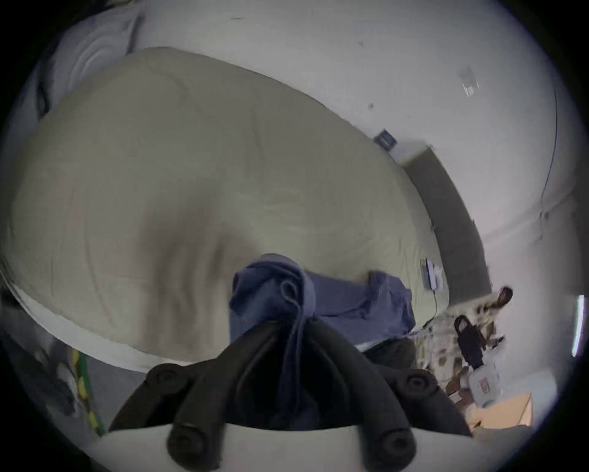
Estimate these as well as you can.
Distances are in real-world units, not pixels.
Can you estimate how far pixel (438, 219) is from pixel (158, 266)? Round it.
128 cm
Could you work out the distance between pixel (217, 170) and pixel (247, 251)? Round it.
17 cm
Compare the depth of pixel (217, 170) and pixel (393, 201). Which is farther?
Pixel (393, 201)
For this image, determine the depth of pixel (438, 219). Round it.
84 cm
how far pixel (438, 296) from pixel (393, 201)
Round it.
56 cm
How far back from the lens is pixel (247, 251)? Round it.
28 cm
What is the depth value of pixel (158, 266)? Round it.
19 cm
